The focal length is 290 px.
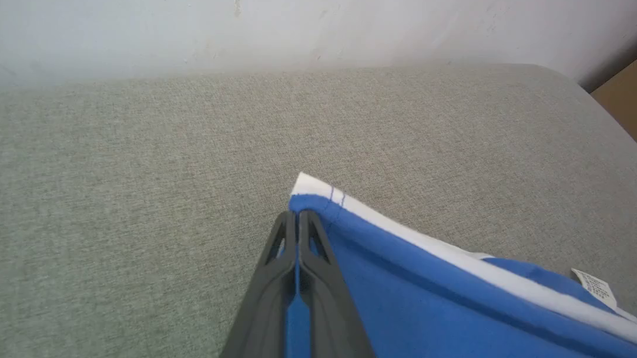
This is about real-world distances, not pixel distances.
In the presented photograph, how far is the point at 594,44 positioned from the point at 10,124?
870mm

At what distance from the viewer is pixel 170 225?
0.161 m

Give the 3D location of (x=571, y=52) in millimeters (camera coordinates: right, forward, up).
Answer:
(496, 569, 249)

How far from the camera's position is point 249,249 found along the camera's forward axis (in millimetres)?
165

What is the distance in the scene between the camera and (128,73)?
1.075ft

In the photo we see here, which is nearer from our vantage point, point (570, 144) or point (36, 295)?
point (36, 295)

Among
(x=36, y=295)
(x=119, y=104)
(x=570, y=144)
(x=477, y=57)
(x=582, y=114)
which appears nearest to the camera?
(x=36, y=295)

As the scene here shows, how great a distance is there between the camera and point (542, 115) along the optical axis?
1.217 ft

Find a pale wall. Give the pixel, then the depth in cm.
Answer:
(227, 14), 30.7 cm

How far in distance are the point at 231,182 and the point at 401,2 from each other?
0.322 m

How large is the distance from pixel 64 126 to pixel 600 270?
422 mm

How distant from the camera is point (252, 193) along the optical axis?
0.187 metres

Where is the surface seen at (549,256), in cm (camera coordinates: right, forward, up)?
(18.2, 23.2, -6.1)

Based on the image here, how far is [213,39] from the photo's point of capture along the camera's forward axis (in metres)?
0.326

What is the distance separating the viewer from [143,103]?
0.210 m

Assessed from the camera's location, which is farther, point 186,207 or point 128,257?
point 186,207

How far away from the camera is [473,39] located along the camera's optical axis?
45.8 centimetres

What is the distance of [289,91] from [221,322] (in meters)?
0.193
